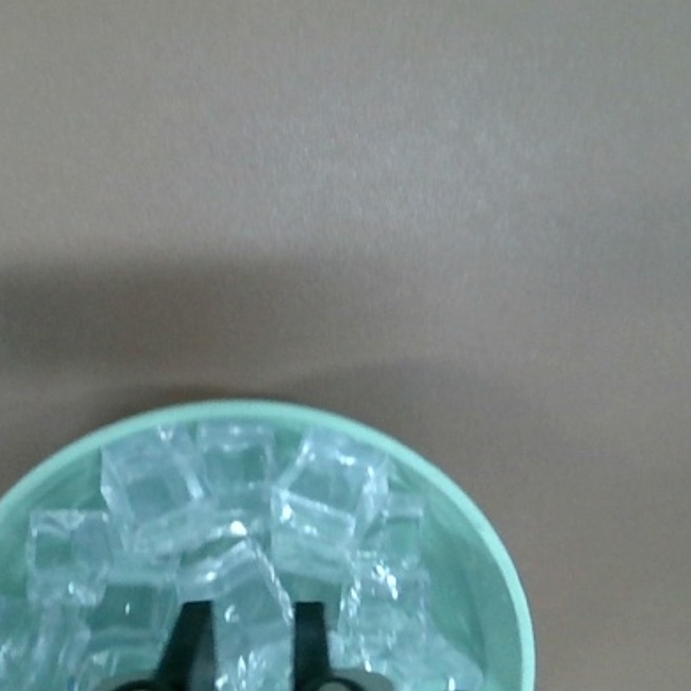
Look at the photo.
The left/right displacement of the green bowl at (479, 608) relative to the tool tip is 53 mm right.
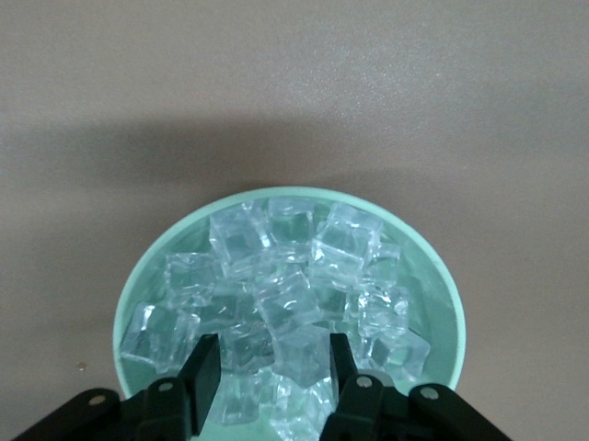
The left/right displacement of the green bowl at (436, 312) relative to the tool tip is 65 mm right.
